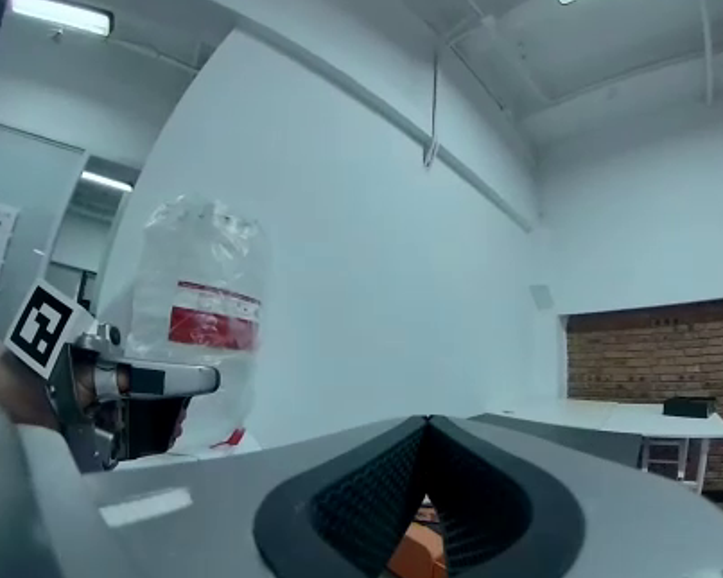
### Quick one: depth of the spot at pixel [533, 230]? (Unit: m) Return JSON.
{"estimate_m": 1.762}

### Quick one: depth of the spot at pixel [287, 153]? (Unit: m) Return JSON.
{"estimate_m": 0.877}

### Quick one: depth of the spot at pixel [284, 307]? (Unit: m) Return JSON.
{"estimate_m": 0.837}

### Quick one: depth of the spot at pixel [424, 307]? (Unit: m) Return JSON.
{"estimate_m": 1.122}

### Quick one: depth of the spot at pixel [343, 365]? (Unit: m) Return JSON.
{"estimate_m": 0.910}

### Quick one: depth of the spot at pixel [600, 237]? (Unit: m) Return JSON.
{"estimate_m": 1.404}

